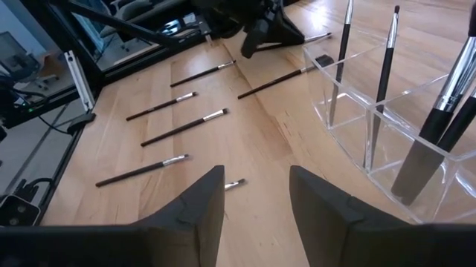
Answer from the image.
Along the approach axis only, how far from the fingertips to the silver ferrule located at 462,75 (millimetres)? Approx. 60 mm
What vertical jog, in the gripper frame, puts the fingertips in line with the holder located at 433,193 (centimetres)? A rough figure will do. Down: 5 cm
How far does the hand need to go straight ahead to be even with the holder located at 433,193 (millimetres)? Approx. 57 mm
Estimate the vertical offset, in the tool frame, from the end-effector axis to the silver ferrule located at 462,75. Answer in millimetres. Up: 38 mm
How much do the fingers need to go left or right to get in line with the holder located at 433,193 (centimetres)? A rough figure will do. Right: 14 cm
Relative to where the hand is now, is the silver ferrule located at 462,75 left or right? Right
